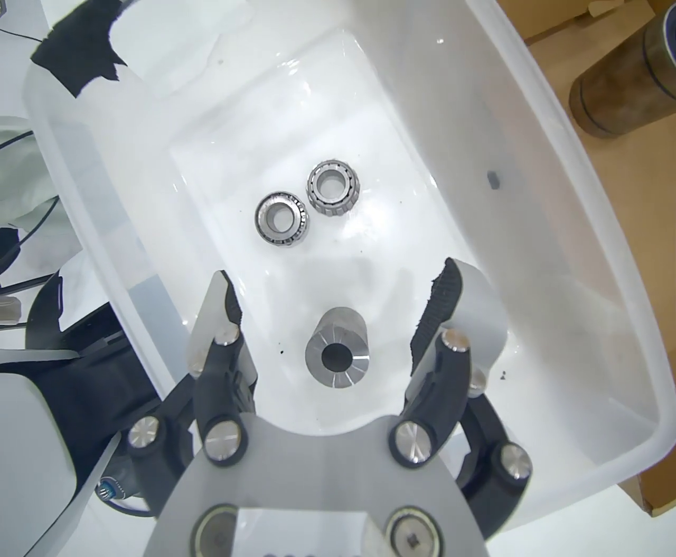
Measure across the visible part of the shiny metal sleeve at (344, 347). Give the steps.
Physical size ≈ 3.6 cm
Opposite edges: (306, 347), (368, 347)
Apparent size = 368 - 306 = 62 px
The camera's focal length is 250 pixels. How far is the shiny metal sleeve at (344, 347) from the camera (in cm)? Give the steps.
Depth = focal length × physical size / apparent size = 250 × 3.6 / 62 = 14.5 cm
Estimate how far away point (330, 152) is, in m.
0.185
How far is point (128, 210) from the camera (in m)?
0.211
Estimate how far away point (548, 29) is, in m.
0.147
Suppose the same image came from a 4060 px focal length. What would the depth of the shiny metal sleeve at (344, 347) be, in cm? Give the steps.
Depth = focal length × physical size / apparent size = 4060 × 3.6 / 62 = 235.7 cm
